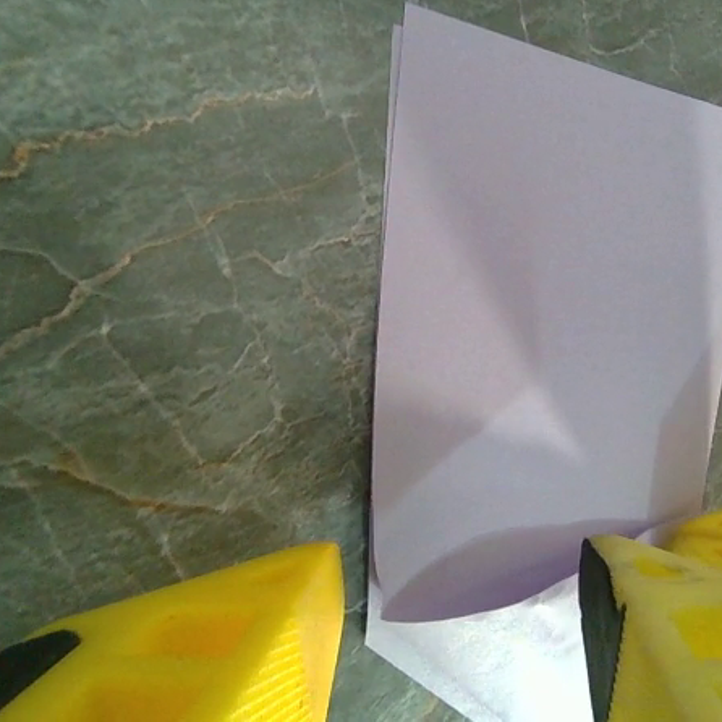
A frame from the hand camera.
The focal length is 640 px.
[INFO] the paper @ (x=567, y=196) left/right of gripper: Right.
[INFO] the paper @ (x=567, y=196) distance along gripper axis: 4.9 cm.
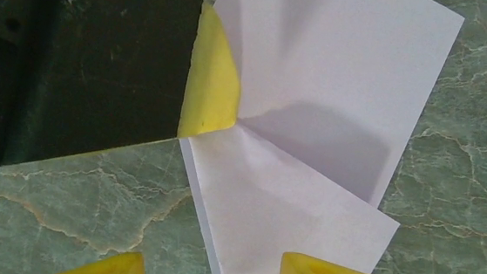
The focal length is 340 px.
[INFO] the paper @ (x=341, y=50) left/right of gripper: Right.
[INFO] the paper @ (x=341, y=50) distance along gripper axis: 9.5 cm.
